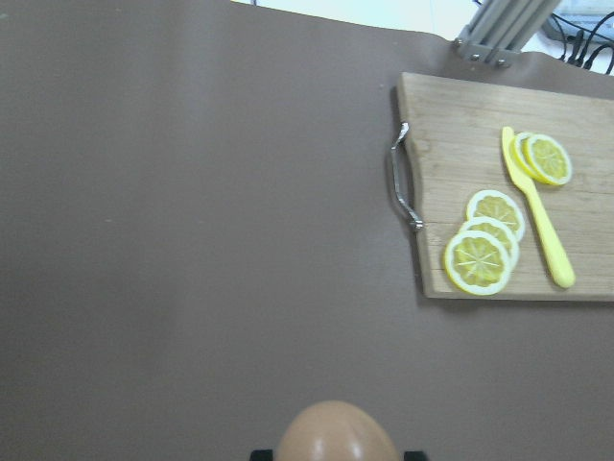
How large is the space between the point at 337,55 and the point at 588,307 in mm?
347

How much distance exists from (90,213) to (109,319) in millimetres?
84

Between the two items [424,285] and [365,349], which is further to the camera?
[424,285]

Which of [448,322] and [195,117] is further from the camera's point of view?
[195,117]

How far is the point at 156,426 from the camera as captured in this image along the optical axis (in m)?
0.28

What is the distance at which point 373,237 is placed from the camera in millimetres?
376

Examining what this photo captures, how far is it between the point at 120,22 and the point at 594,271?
1.638 ft

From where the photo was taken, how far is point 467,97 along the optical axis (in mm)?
473

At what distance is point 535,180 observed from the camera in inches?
17.34

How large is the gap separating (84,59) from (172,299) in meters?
0.24

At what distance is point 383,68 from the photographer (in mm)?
478

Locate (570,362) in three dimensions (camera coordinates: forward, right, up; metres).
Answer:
(0.372, 0.220, -0.108)

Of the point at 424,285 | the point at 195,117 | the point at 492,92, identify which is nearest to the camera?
the point at 424,285

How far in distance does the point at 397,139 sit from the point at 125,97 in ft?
0.81

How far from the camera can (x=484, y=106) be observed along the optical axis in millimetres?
473

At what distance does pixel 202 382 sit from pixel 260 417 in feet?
0.15

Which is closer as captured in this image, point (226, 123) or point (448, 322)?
point (448, 322)

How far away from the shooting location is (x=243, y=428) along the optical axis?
0.950 feet

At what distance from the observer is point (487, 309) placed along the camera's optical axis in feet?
1.23

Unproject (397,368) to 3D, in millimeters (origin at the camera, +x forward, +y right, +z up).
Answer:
(333, 67, -101)

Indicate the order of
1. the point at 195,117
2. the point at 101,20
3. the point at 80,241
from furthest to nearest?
the point at 101,20, the point at 195,117, the point at 80,241

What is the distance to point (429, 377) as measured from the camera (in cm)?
33.6

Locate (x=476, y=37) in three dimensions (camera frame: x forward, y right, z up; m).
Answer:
(0.494, 0.187, 0.216)
